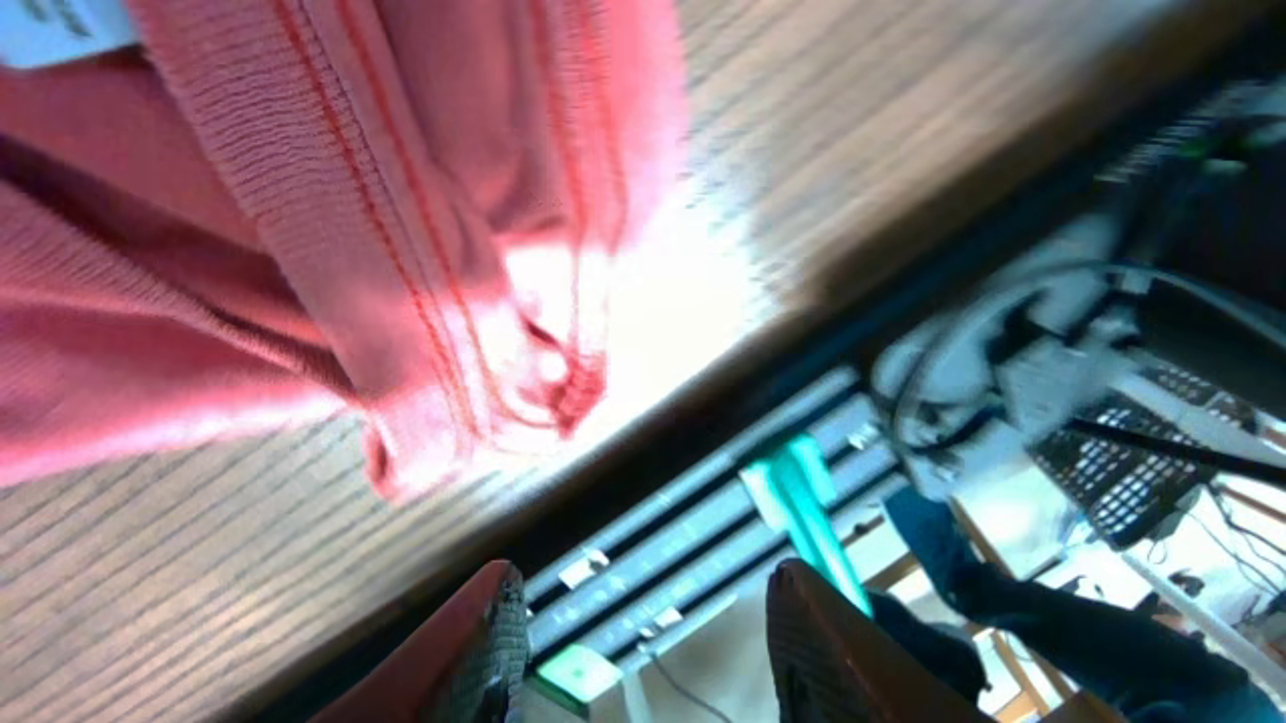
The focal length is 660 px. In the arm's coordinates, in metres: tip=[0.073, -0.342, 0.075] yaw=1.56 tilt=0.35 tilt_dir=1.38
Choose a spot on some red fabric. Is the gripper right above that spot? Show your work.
Red fabric: at (328, 203)
Where the gripper would land: (533, 347)
Offset right in the image ≈ -0.038 m
Offset up in the image ≈ 0.040 m
Image right, in the arm's axes = (cos(yaw), sin(yaw)) = (cos(1.56), sin(1.56)) = (0.011, 1.000)
Image up, in the arm's axes = (-sin(yaw), cos(yaw)) = (-1.000, 0.011)
Move = offset right * image right + offset up * image up = -0.038 * (0.011, 1.000) + 0.040 * (-1.000, 0.011) = (-0.040, -0.038) m
New position = tip + move = (0.073, -0.342) + (-0.040, -0.038) = (0.033, -0.380) m
Distance to move = sqrt((-0.040)^2 + (-0.038)^2) = 0.055 m
Lined up (within 0.02 m)? 0.055 >= 0.02, so no
